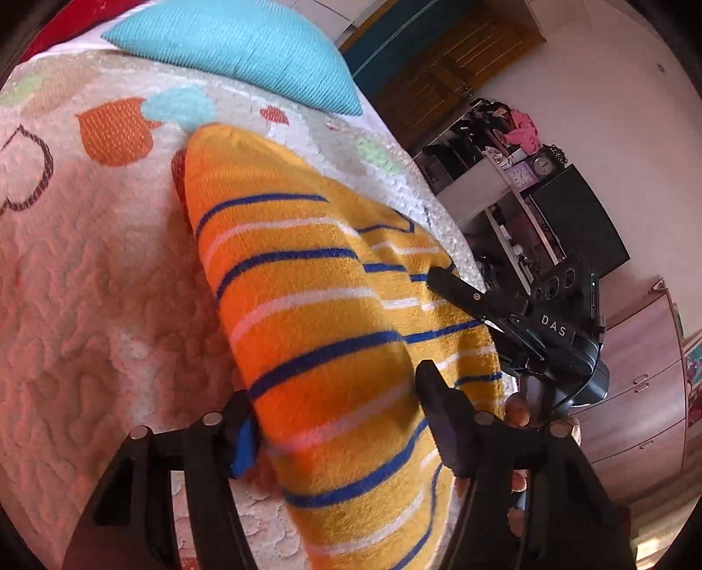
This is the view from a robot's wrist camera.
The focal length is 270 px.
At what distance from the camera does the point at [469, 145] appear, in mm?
around 1702 mm
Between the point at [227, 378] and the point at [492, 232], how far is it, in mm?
around 1718 mm
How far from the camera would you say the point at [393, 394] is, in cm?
around 10.5 cm
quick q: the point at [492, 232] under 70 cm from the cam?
no
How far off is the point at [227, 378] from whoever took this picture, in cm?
around 14.0 cm
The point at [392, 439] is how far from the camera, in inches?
around 3.9 in
